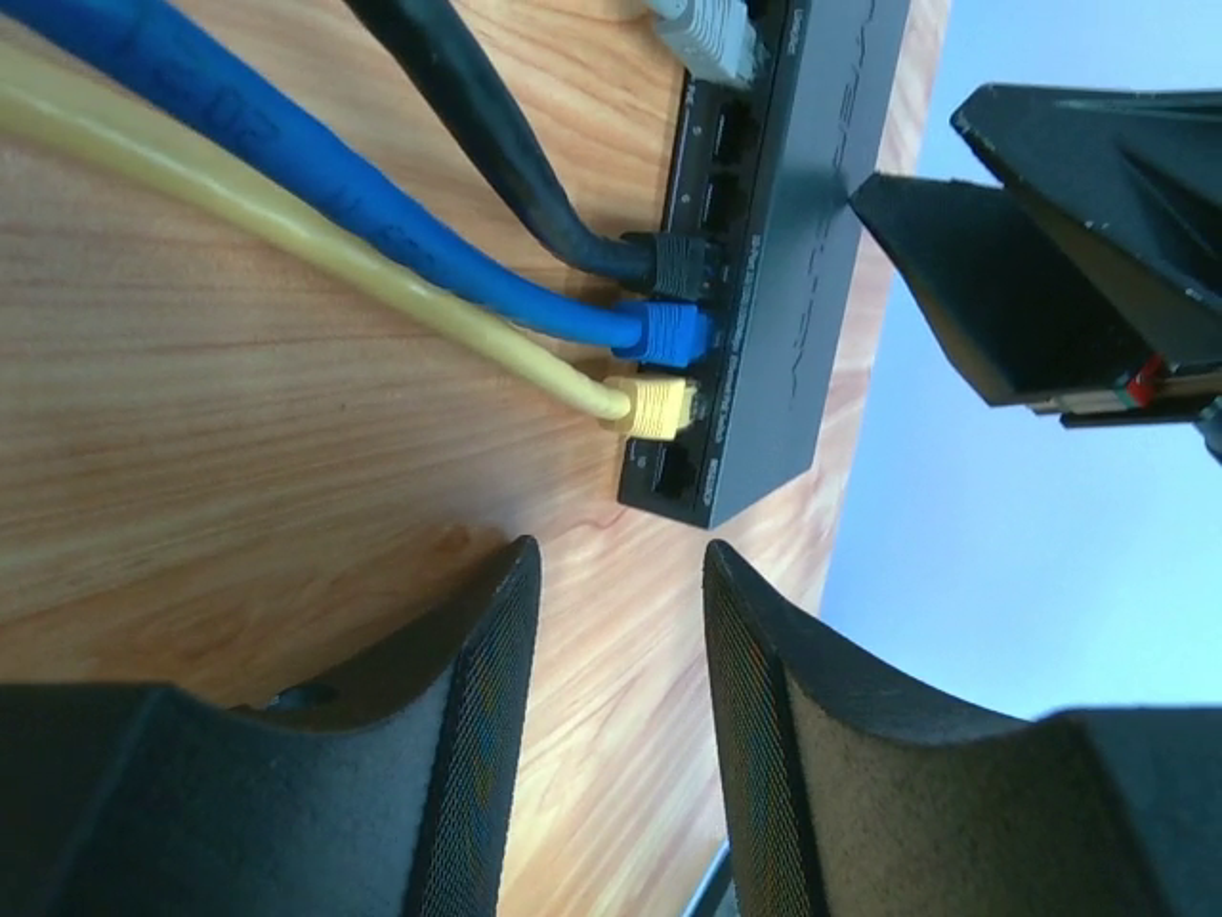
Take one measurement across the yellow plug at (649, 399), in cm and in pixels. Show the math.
Actual span ≈ 1.3 cm
Endpoints: (646, 437), (651, 376)
Span in the image = √((651 - 646)² + (437 - 376)²) = 61 px
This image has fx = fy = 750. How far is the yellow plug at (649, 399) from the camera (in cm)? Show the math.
Distance = focal length · actual span / span in the image = 750 · 1.3 / 61 = 16.0 cm
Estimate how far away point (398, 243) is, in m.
0.070
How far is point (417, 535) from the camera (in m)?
0.122
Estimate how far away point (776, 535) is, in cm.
35.5
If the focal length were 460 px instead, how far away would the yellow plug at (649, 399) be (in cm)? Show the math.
Distance = focal length · actual span / span in the image = 460 · 1.3 / 61 = 9.8 cm
